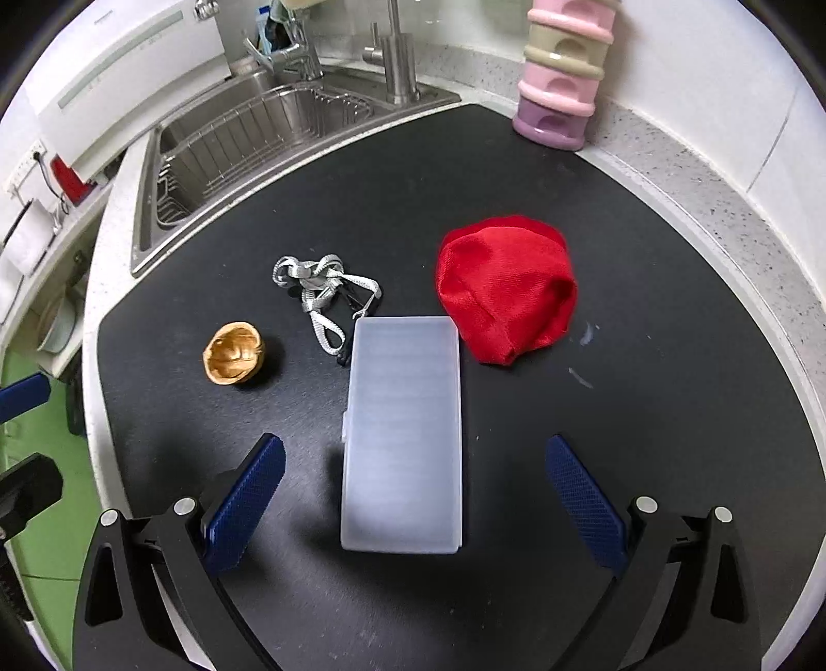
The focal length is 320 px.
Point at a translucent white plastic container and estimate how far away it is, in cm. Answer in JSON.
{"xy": [402, 420], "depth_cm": 13.5}
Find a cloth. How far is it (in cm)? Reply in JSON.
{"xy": [506, 285], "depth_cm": 11.8}
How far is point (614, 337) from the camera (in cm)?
15.2
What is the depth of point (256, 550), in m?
0.12
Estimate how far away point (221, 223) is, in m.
0.21
